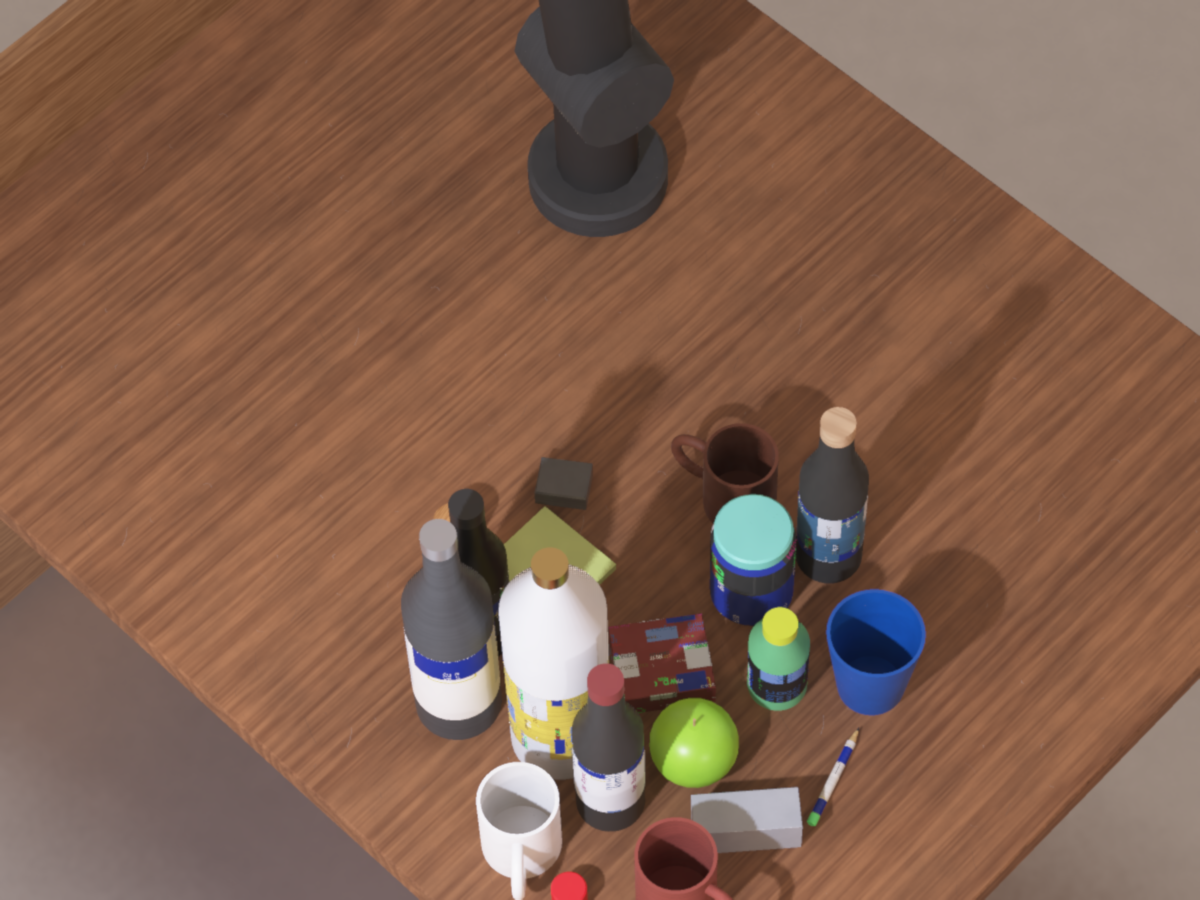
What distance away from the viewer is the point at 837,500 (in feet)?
9.93

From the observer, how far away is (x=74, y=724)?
3.83 m

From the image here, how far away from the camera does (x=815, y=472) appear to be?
301.8 cm

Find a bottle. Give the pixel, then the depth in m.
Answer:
[608,754], 2.908 m

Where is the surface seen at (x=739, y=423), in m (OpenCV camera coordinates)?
(0.124, -0.024, 3.140)

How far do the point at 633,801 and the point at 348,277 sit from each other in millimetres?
624

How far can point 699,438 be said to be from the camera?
10.320 ft

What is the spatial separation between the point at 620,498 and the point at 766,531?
0.657 ft

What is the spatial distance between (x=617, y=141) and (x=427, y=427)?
314 mm

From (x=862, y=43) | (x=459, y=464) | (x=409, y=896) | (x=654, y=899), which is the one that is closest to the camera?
(x=654, y=899)

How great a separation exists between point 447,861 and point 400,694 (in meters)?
0.17

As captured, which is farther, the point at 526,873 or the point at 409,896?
the point at 409,896

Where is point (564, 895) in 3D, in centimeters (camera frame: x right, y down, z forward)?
(-3.0, 37.5, 297.3)

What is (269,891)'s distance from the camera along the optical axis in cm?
372.2

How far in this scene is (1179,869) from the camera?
3713 mm

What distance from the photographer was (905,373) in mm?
3259

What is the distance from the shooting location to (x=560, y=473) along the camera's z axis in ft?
10.46

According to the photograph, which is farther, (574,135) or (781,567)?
(574,135)
